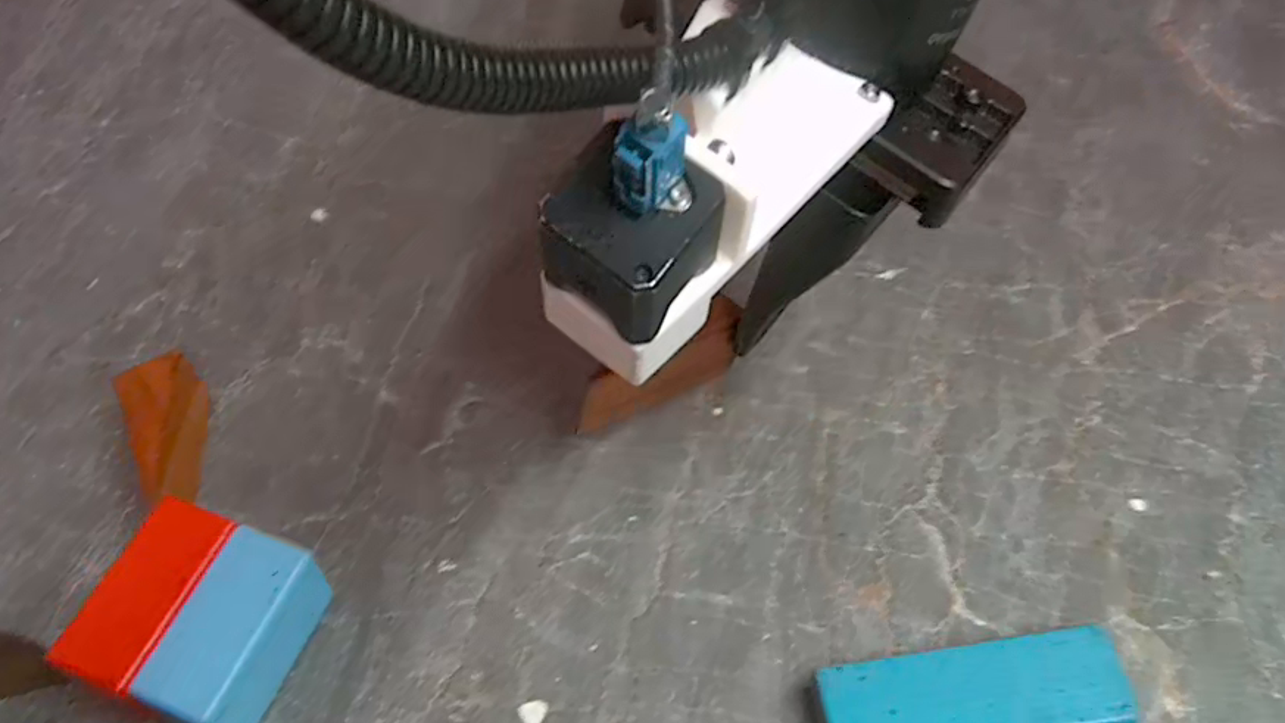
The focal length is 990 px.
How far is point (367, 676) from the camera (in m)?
0.322
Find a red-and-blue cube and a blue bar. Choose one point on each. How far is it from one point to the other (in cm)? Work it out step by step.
Red-and-blue cube: pixel (195, 626), depth ≈ 30.3 cm
Blue bar: pixel (950, 706), depth ≈ 29.2 cm
Gap across the image ≈ 22.8 cm
Depth gap = 30.3 - 29.2 = 1.1 cm
Total distance = sqrt(gap across the image^2 + depth gap^2) = sqrt(22.8^2 + 1.1^2) = 22.8 cm
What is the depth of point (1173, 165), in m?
0.430
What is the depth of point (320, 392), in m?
0.387
